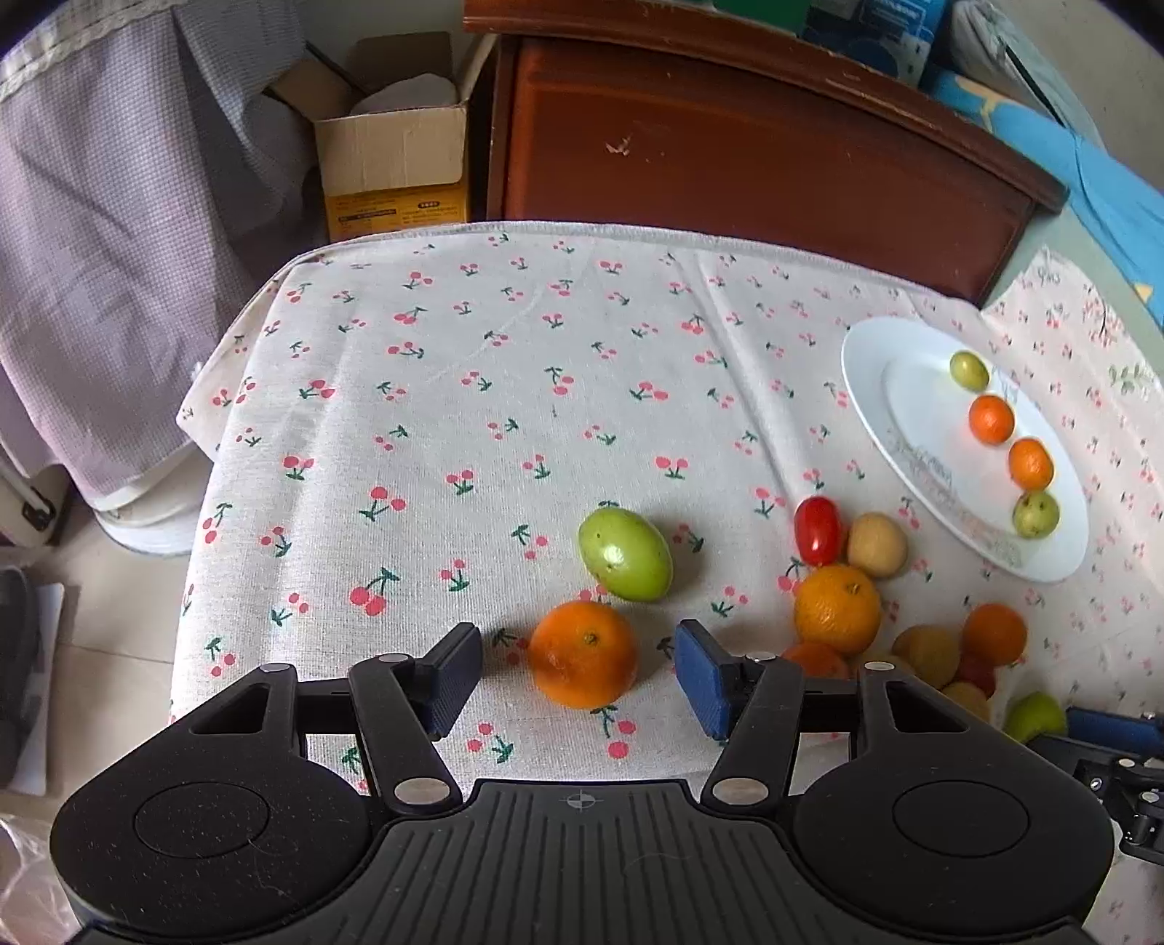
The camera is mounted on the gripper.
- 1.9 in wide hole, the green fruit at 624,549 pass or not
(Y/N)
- Y
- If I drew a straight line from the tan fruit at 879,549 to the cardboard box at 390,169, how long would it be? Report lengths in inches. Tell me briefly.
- About 17.1 in.
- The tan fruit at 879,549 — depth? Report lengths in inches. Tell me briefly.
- Estimated at 7.6 in.
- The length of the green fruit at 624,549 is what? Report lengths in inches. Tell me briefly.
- 1.4 in.
